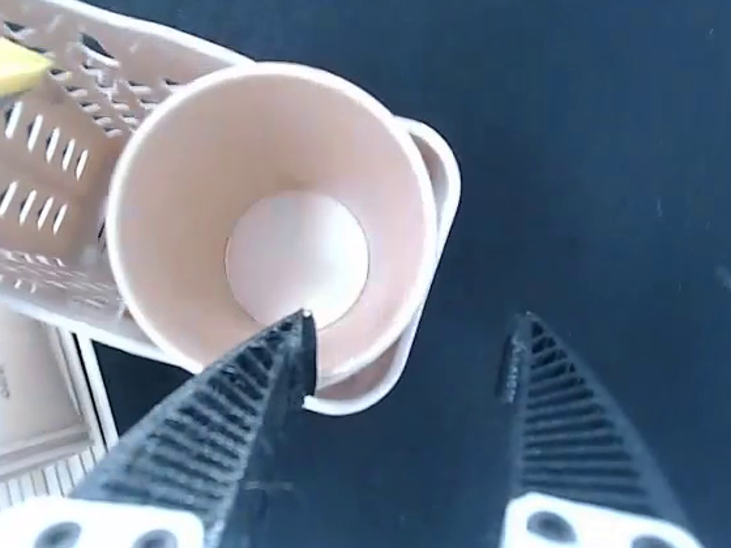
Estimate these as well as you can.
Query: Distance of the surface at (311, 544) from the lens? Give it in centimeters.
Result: 29.2 centimeters
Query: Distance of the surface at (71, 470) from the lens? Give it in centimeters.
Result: 28.0 centimeters
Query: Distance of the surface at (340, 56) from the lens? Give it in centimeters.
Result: 30.5 centimeters
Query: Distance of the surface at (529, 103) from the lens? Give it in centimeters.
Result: 31.8 centimeters
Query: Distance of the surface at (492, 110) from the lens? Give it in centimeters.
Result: 31.5 centimeters
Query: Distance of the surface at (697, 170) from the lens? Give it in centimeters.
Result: 32.9 centimeters
